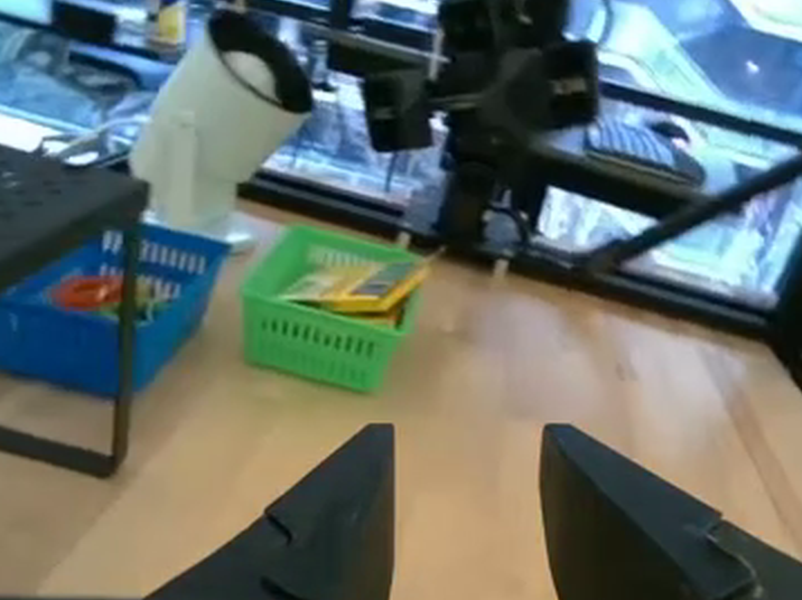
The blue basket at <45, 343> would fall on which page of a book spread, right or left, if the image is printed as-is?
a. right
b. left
b
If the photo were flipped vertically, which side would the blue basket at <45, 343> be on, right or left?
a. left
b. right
a
